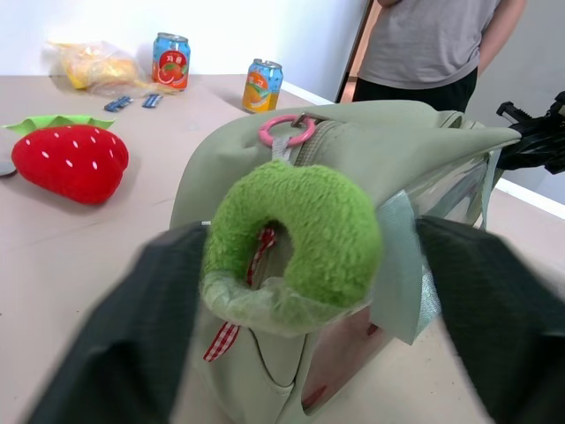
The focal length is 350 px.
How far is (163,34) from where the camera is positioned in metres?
0.633

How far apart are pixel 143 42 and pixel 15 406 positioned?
26.46 inches

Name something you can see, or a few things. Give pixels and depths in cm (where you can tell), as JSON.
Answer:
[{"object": "pink ring", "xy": [286, 130]}, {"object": "person", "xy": [433, 45], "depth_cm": 115.5}, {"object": "green plush keychain", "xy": [309, 221], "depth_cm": 9.4}]

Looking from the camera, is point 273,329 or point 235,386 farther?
point 235,386

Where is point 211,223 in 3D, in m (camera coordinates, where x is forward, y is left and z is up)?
(0.118, 0.025, -0.004)

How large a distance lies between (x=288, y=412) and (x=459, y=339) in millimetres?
92

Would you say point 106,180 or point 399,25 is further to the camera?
point 399,25

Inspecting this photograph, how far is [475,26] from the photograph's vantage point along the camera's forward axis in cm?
111.0

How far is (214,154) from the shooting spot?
15.5 centimetres

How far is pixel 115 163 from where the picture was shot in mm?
331

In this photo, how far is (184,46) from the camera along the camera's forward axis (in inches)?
25.31

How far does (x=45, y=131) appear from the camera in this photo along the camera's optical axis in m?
0.320

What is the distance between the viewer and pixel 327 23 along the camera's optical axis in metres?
1.136

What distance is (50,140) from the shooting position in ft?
1.014

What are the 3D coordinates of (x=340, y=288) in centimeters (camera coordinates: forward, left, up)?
(8.8, -1.3, -1.9)

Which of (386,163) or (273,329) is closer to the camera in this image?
(273,329)

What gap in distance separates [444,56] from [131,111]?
1.046m
